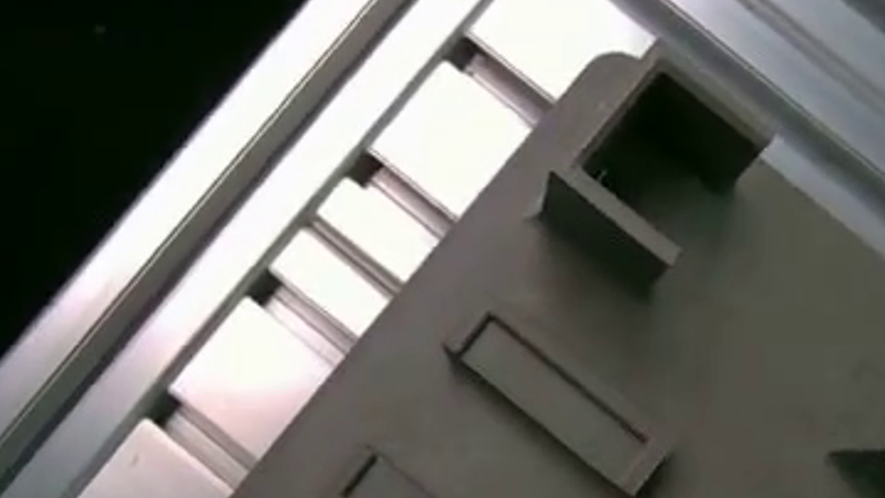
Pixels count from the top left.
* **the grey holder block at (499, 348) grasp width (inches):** 0.7
